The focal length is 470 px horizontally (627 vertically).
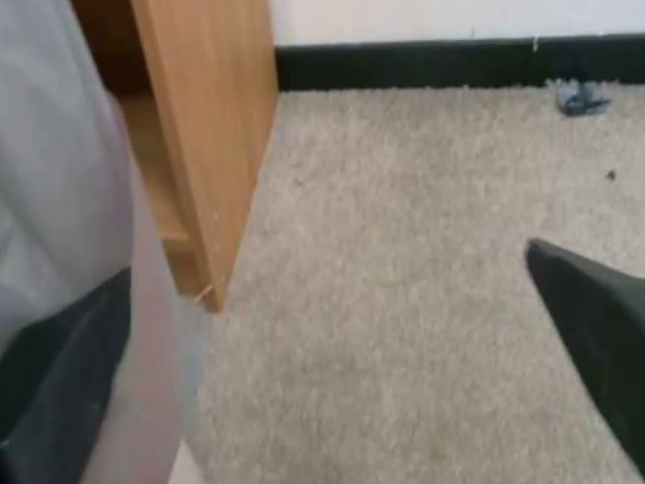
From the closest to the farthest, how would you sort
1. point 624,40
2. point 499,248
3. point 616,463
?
1. point 616,463
2. point 499,248
3. point 624,40

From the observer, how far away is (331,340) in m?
0.444

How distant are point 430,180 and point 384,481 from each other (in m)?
0.283

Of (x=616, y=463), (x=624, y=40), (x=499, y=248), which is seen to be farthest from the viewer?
(x=624, y=40)

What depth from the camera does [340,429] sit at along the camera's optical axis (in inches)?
15.45

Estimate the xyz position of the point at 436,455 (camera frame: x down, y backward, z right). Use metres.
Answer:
(0.123, -0.375, 0.088)

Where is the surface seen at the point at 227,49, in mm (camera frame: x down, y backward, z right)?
(-157, -505, -103)

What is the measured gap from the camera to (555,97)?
0.637m

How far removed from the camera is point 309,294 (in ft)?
1.564

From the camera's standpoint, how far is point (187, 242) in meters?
0.445

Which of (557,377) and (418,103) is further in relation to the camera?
(418,103)

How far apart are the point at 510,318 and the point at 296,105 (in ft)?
1.212

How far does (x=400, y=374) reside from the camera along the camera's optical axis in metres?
0.418

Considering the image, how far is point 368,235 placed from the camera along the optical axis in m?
0.517

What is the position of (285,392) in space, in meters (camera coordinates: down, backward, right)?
(0.098, -0.416, -0.032)

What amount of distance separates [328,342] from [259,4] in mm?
360

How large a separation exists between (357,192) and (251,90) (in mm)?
163

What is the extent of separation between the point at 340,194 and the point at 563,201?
0.793 ft

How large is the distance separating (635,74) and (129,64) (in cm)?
66.5

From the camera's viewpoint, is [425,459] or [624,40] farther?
[624,40]

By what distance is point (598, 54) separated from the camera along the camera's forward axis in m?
0.627

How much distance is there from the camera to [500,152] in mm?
579

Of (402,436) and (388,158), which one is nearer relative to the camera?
(402,436)
